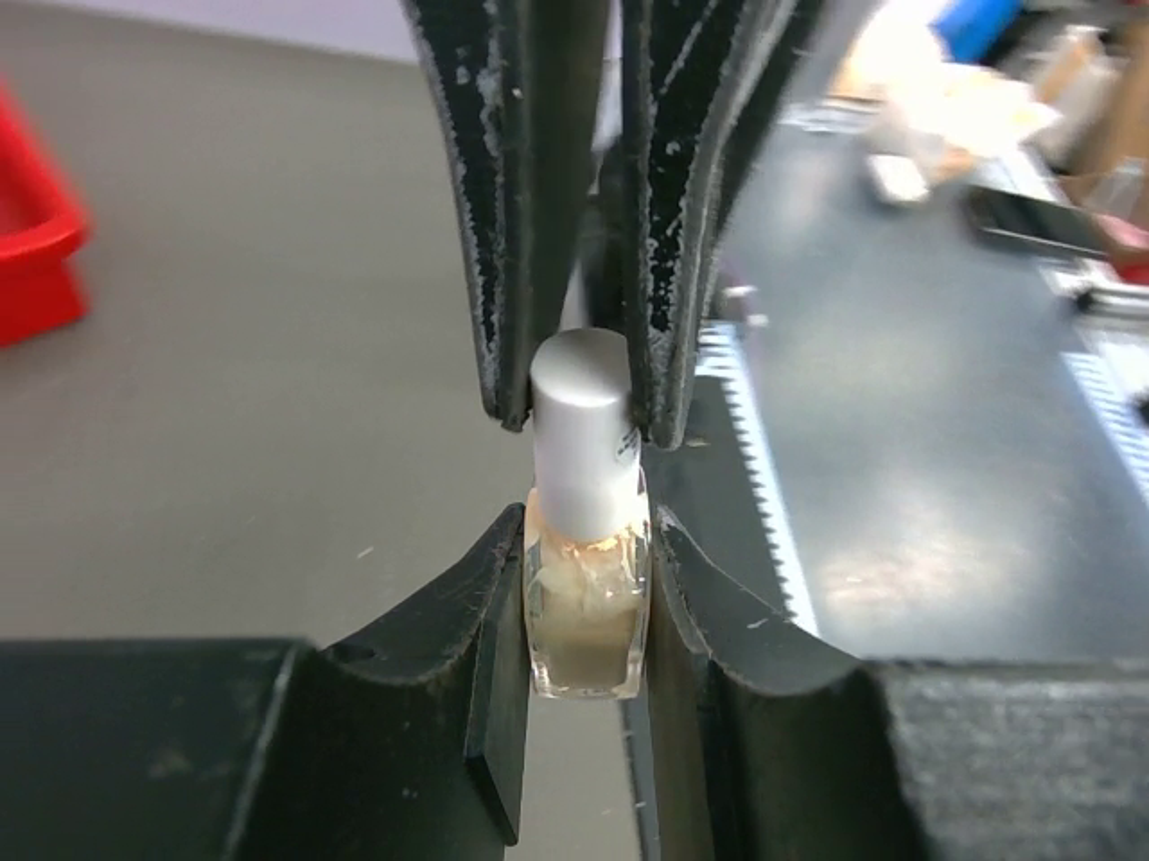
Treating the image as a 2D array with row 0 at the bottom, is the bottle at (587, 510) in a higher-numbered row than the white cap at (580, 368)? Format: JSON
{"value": "no"}
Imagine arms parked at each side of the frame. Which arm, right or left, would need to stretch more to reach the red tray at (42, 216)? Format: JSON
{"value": "right"}
